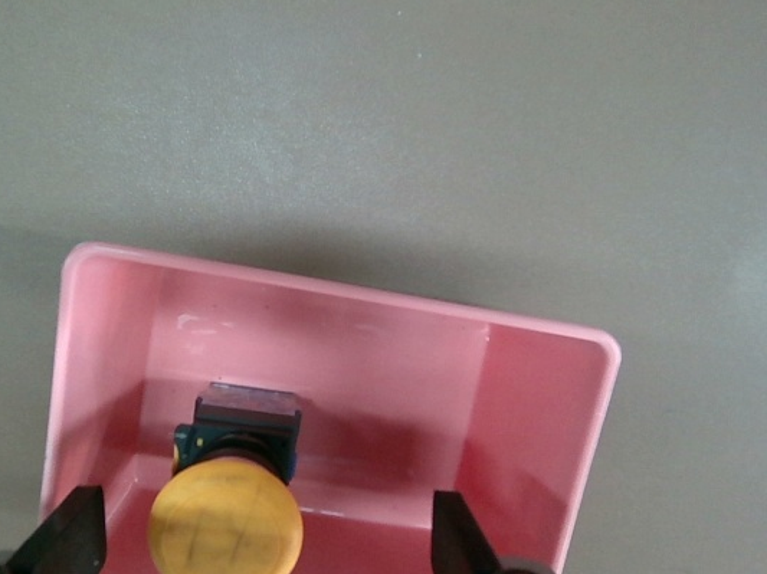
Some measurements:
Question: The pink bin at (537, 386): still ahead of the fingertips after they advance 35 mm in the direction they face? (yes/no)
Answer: no

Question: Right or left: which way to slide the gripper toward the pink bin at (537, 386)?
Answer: right

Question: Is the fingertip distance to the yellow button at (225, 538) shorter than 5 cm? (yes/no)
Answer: yes

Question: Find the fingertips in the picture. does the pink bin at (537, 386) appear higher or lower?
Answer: higher

